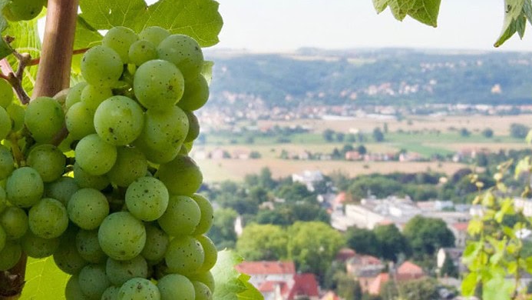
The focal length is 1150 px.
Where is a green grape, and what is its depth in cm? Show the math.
Position in the image: (163, 134)
Edges: (153, 161), (175, 106)
Span in the image = √((175 − 153)² + (161 − 106)²) = 59 px
True span ≈ 1.7 cm
Depth = focal length × true span ÷ span in the image = 1150 × 1.7 ÷ 59 = 33.1 cm
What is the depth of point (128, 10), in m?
0.426
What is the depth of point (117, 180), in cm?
32.6
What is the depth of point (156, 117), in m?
0.320
